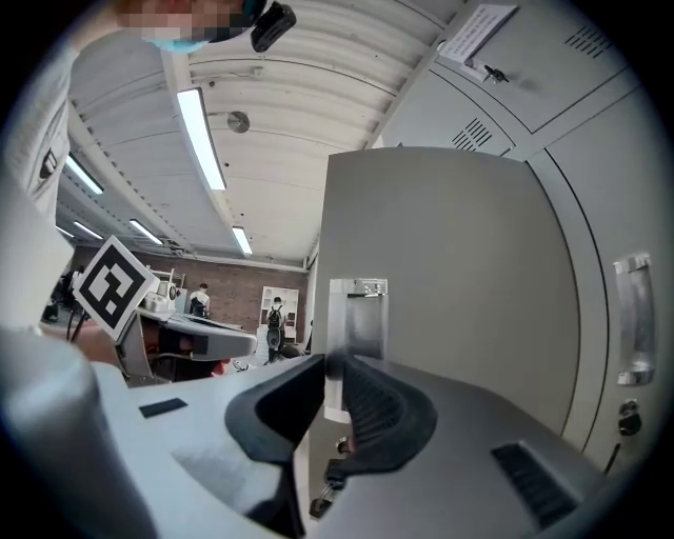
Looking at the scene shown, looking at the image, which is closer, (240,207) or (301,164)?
(301,164)

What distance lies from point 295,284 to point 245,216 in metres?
2.368

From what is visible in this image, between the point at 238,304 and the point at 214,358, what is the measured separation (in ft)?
15.342

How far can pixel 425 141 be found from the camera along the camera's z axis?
0.886 ft

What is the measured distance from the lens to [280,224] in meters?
2.942

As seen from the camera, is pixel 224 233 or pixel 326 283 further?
pixel 224 233

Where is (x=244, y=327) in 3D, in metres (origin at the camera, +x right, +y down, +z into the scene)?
(-2.484, 1.453, 3.901)

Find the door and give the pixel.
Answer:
(453,285)

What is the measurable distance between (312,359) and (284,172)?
2.251m

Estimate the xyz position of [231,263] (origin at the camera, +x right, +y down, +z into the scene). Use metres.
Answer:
(-3.008, -0.323, 4.102)

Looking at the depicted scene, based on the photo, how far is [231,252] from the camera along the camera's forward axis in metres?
3.956

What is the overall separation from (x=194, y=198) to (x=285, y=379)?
3218mm

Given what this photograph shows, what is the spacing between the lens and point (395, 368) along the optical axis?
8.1 centimetres

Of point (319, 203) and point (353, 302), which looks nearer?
point (353, 302)

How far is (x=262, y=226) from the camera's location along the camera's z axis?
299.6 cm

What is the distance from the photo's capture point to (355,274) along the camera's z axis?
0.119m

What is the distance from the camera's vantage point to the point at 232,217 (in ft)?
8.626

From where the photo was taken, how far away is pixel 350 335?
0.361 feet
